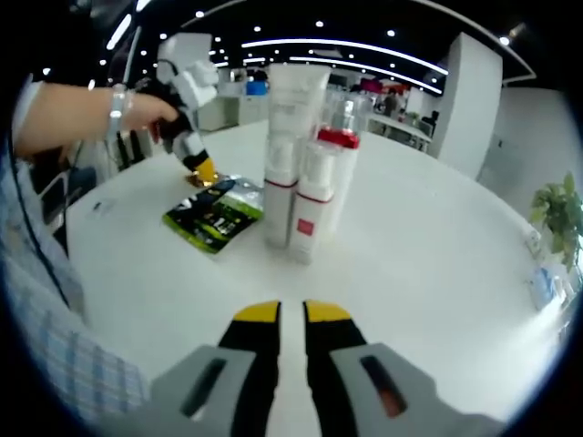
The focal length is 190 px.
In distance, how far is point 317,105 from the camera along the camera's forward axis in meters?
0.146

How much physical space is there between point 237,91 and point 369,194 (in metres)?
3.509

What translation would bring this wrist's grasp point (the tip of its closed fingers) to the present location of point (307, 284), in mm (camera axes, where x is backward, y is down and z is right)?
(-53, 12, 3)

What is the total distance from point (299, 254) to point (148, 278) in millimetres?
169

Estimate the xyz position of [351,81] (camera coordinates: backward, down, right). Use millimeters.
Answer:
(-4016, -3618, 1559)

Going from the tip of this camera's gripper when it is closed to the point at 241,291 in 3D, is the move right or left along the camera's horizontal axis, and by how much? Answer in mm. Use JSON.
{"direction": "left", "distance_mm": 59}

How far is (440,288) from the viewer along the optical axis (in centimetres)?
17.9

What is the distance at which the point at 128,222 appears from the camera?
0.211 meters

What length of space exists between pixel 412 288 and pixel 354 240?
97 millimetres

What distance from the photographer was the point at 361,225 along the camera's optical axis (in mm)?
263

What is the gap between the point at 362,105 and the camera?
5.41 inches

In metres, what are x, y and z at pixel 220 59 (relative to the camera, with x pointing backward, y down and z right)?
(-3.735, -4.416, -2.021)

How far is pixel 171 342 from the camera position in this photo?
0.112 meters

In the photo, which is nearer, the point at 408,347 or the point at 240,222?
the point at 408,347

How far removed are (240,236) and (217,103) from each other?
3705 millimetres

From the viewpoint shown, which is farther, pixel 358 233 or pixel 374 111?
pixel 374 111

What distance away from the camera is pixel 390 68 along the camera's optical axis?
341.3 cm

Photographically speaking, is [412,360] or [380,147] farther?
[380,147]

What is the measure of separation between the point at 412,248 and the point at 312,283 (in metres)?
0.160

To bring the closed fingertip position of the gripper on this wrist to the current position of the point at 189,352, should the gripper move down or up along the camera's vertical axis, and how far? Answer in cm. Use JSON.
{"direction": "down", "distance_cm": 5.6}

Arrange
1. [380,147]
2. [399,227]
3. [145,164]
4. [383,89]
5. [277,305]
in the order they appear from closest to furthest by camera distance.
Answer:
[277,305], [399,227], [145,164], [380,147], [383,89]

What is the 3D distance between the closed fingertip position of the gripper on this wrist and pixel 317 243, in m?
0.062

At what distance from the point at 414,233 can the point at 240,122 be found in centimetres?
315.8

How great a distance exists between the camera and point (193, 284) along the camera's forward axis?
6.40 inches

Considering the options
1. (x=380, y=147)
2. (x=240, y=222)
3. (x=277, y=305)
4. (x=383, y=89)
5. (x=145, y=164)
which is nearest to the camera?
(x=277, y=305)

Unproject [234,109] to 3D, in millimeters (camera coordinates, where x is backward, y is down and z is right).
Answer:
(-3190, -2082, -1134)

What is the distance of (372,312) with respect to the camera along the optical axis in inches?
6.22
